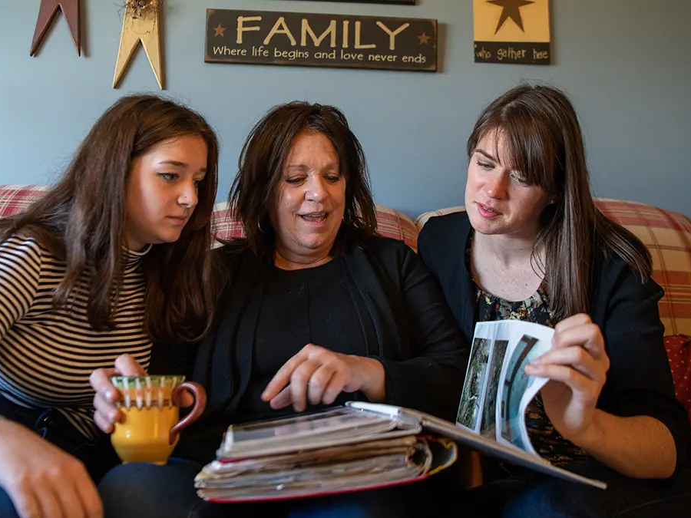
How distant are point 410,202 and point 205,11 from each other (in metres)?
0.83

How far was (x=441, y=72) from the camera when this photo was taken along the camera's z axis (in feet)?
6.59

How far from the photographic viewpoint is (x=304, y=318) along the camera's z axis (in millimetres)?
1265

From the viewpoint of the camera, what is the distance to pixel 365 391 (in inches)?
43.8

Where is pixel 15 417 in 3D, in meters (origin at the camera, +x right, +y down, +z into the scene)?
(-0.55, 0.26, 1.08)

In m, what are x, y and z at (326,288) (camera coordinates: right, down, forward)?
(-0.04, 0.06, 1.31)

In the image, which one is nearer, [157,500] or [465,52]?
[157,500]

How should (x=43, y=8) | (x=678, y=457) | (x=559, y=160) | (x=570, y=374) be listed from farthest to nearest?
(x=43, y=8) > (x=559, y=160) > (x=678, y=457) > (x=570, y=374)

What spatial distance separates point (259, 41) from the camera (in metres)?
1.93

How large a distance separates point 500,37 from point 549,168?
96 cm

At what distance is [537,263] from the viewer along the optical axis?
4.25 ft

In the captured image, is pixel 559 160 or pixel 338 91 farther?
pixel 338 91

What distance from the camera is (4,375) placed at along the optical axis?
41.8 inches

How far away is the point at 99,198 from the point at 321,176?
426 mm

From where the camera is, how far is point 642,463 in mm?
950

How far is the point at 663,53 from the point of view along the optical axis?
2.08 m

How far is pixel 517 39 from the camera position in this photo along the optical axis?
2.01 m

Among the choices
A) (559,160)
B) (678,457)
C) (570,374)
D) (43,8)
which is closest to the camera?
(570,374)

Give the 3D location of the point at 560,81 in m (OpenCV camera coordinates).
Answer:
(0.64, -0.53, 2.04)

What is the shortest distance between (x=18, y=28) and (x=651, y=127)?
1906 millimetres

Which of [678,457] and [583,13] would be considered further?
[583,13]

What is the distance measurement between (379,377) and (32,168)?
1343mm

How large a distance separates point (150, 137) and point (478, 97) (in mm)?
1186
